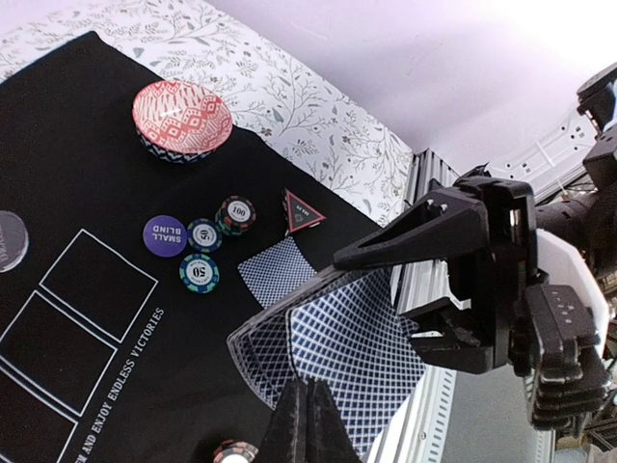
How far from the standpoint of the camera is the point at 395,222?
0.584 feet

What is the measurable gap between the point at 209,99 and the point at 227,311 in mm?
251

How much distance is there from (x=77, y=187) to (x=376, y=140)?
20.58 inches

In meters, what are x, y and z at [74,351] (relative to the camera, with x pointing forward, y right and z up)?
(0.219, -0.197, -0.106)

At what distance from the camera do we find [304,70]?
62.1 centimetres

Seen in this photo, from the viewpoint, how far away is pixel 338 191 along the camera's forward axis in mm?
488

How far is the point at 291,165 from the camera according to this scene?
0.459 meters

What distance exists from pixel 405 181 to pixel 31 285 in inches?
23.46

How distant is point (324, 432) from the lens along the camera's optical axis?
0.064 meters

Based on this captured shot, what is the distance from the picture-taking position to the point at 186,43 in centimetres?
48.3

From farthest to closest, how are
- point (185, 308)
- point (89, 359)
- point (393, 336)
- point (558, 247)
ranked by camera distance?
1. point (185, 308)
2. point (89, 359)
3. point (393, 336)
4. point (558, 247)

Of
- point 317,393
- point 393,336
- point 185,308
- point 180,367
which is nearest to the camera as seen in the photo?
point 317,393

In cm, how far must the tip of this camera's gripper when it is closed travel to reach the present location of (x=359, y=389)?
3.3

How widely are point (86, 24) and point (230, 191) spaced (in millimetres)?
401

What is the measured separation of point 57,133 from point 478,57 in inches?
29.21

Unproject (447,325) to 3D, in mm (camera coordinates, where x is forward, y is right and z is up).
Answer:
(174, 83, -57)

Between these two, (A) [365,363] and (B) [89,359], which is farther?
(B) [89,359]

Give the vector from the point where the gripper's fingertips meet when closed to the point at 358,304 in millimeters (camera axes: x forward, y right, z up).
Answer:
(49, 23, 18)

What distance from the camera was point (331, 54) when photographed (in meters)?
0.662

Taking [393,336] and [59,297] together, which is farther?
[59,297]

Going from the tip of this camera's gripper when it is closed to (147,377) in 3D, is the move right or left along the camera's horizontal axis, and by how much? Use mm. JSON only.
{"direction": "left", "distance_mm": 138}

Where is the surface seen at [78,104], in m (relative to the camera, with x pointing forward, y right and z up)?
(0.322, -0.283, 0.153)

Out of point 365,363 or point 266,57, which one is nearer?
point 365,363

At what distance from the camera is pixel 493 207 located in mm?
145

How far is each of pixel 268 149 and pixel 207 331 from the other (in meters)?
0.263

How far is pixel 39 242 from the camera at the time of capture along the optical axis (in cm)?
24.0

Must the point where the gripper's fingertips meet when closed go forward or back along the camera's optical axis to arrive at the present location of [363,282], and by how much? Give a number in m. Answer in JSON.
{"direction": "forward", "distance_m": 0.062}
